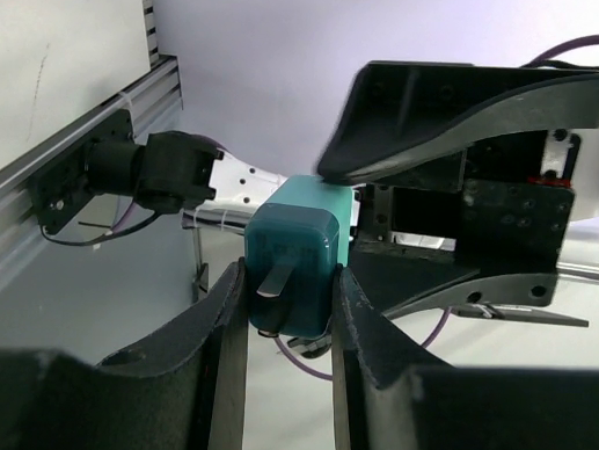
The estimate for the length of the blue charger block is 5.3 centimetres.
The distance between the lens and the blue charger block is 12.7 centimetres.
